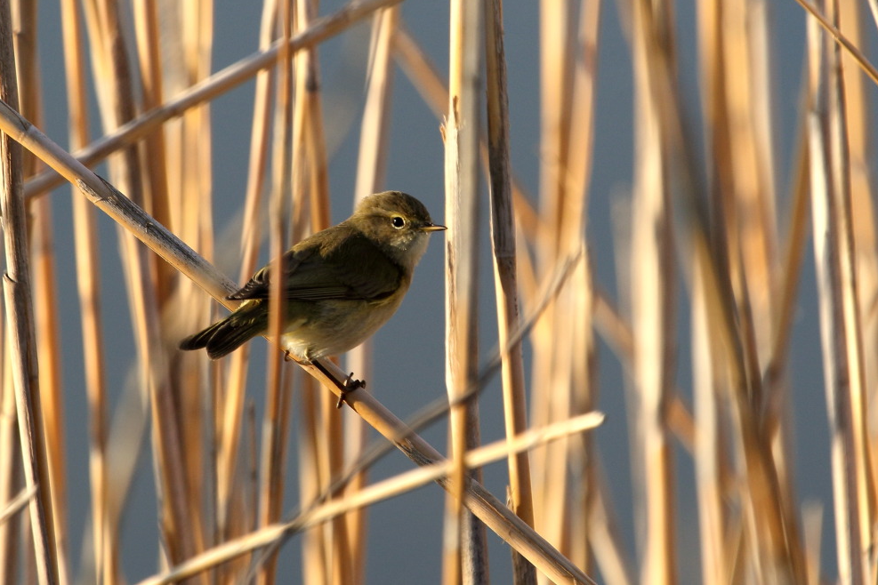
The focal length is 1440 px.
**Question:** The small bird at column 334, row 284 or the surface at column 826, row 150, which one's closer?
**Answer:** The surface at column 826, row 150.

**Question:** Find the depth of the surface at column 662, row 324. [metres]
**Answer:** 0.556 meters.

**Question:** Could you estimate how far the surface at column 398, row 247 is from the camera in metres?
**Answer:** 0.662 meters.

**Question:** Tell me if the surface at column 26, row 144 is nearer to the camera than 0.3 meters. (Y/N)
**Answer:** N.

**Question:** Could you work out the distance between the small bird at column 334, row 284 and the surface at column 26, row 144 in metres?
**Answer:** 0.205 meters.

